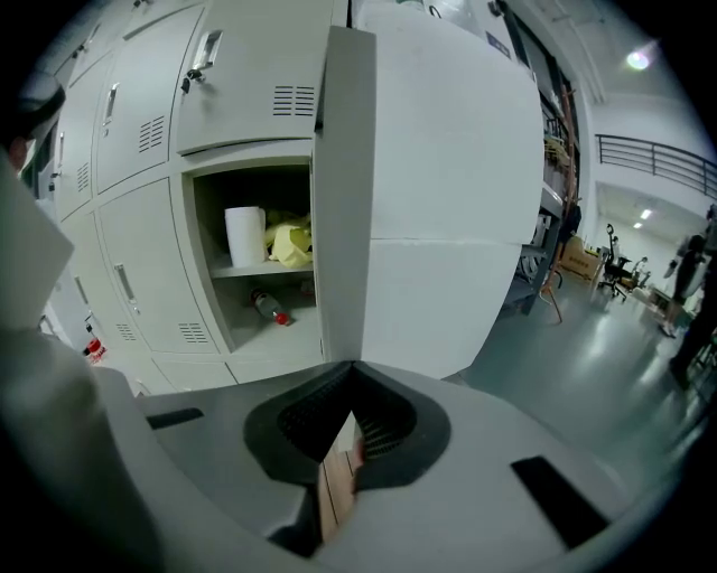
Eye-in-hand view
**Give the depth of the yellow cloth relative to the camera. In mm, please. Return JSON.**
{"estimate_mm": 322}

**Where in the image do you see a white paper roll, and how far from the camera (in mm)? Return JSON.**
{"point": [244, 234], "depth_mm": 318}

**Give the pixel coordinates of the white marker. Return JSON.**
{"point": null}

**Locate a small bottle and estimate the distance from the camera (mm). Return JSON.**
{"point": [270, 307], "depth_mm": 507}

**What is the depth value of the spot at pixel (481, 249), in mm? Return JSON.**
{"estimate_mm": 318}

